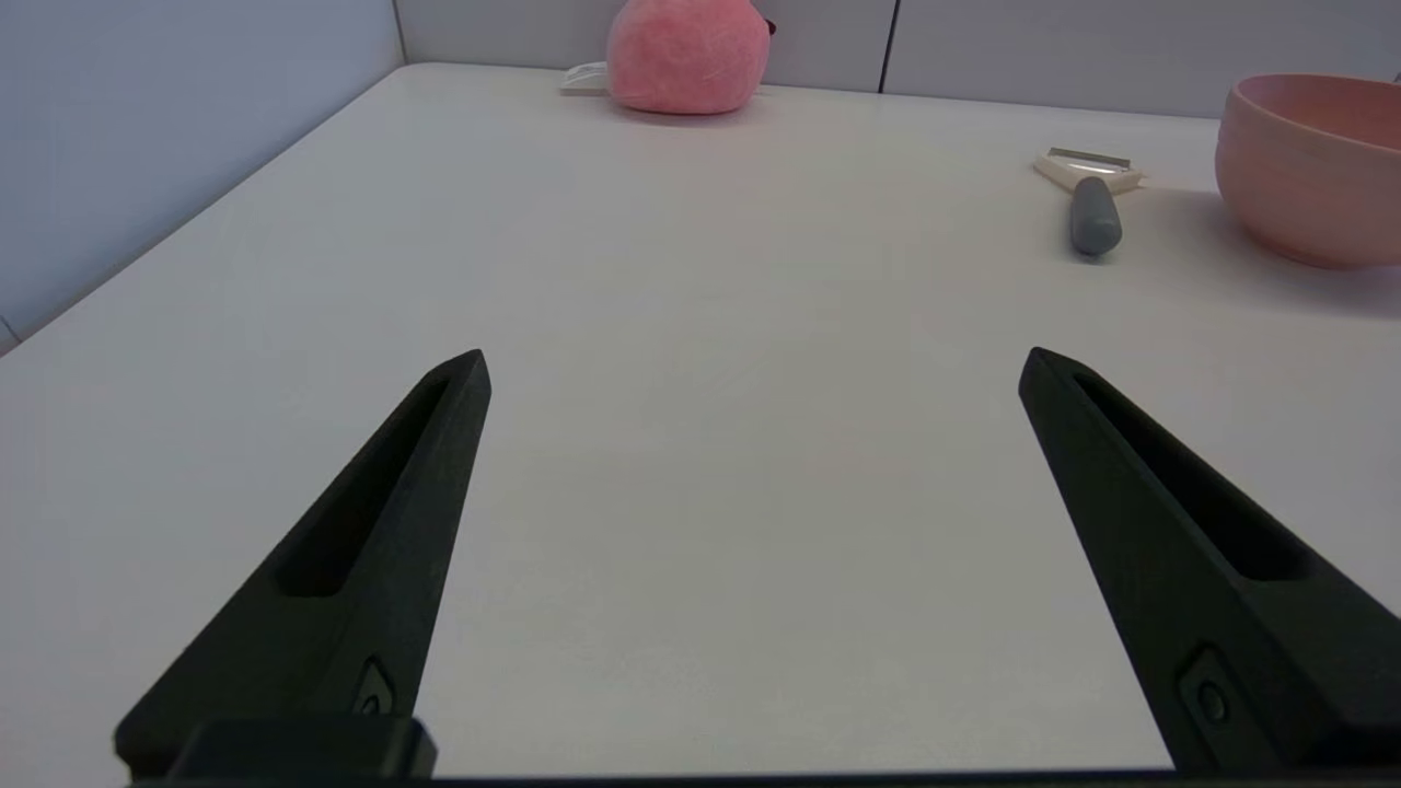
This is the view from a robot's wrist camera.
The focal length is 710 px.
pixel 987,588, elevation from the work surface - 0.0 inches
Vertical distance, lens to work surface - 7.2 inches
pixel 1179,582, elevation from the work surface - 4.5 inches
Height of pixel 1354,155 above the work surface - 2.7 inches
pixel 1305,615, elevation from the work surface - 4.8 inches
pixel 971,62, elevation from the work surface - 1.0 inches
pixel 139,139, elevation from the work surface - 1.6 inches
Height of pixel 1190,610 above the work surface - 4.5 inches
